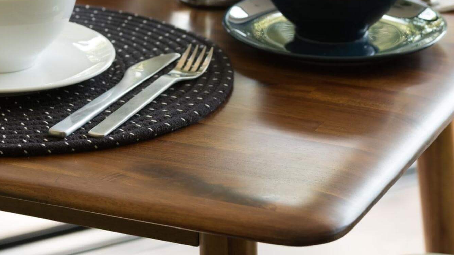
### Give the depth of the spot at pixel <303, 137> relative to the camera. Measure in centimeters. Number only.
111.2

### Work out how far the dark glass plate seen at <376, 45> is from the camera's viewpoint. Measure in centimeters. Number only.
125.7

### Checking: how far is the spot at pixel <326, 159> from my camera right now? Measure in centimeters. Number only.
107.5

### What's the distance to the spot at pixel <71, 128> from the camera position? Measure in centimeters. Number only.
109.1

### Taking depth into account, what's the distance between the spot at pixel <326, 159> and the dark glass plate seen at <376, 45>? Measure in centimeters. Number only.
21.4

